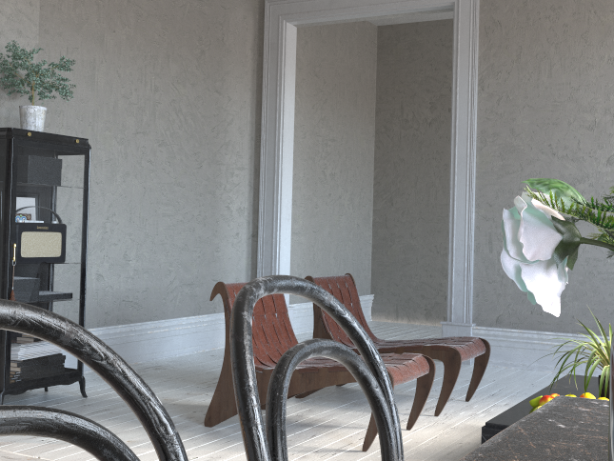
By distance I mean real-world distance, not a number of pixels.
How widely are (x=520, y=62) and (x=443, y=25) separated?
2.98 m

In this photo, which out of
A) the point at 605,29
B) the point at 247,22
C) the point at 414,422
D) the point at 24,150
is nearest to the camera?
the point at 414,422

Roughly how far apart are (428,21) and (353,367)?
27.6 ft

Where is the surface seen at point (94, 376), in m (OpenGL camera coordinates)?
(-1.36, -0.94, -5.55)

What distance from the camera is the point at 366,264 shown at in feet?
30.5

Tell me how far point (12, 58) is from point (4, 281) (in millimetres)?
1178

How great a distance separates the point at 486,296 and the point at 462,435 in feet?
7.70

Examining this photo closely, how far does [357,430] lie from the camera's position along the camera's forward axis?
13.7 ft

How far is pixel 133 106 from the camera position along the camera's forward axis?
19.9ft

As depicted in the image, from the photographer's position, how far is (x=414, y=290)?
9129 mm

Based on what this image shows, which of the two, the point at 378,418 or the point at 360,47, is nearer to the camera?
the point at 378,418

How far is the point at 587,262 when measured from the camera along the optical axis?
19.4 feet

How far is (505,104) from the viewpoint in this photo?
624cm

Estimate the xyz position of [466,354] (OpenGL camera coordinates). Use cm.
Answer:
(87, -68, -458)

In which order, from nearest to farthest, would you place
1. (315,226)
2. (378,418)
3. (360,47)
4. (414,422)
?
(378,418) → (414,422) → (315,226) → (360,47)

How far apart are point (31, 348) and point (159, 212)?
1964mm

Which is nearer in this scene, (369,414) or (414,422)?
(414,422)

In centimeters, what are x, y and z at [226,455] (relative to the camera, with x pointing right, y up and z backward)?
(-34, -97, -367)

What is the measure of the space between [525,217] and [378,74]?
8.92m

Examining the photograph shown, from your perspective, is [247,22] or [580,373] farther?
[247,22]

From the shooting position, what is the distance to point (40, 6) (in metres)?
5.32

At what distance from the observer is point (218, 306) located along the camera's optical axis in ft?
22.9

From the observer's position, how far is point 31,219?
452 cm
